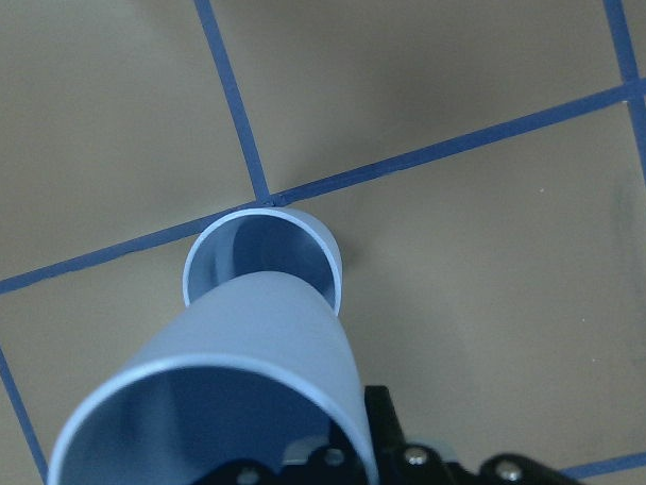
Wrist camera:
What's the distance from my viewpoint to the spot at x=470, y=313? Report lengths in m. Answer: The spot at x=470, y=313 sits about 0.333 m away.
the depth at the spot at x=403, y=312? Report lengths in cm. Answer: The depth is 33.9 cm.
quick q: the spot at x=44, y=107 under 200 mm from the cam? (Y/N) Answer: N
